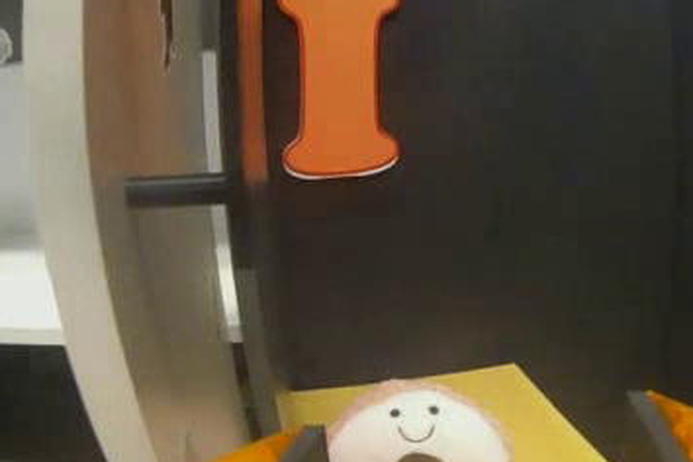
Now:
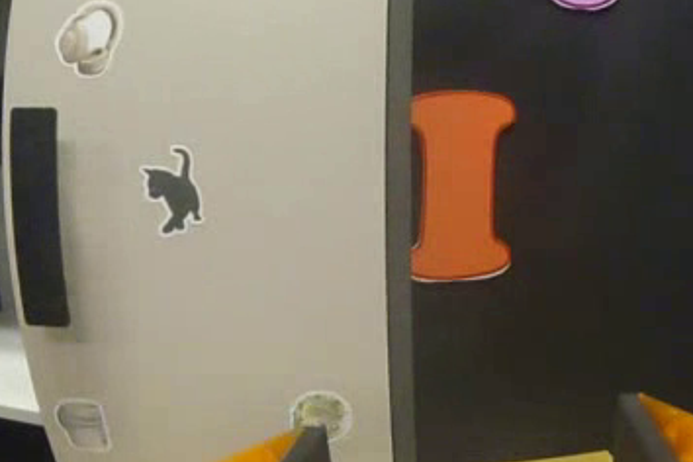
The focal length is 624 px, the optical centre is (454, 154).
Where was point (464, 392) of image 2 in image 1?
[346, 293]
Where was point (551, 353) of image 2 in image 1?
[442, 257]
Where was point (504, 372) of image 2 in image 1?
[394, 279]
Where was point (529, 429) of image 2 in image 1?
[417, 334]
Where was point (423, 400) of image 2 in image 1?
[300, 300]
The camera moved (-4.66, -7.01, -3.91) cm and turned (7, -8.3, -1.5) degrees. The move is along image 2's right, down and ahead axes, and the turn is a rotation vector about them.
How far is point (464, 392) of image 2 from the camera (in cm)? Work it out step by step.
In image 1: (346, 293)
Lens distortion: too large to triangulate
Estimated depth ≈ 97.6 cm
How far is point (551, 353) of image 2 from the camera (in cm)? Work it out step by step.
In image 1: (442, 257)
Lens distortion: too large to triangulate
Estimated depth ≈ 99.4 cm
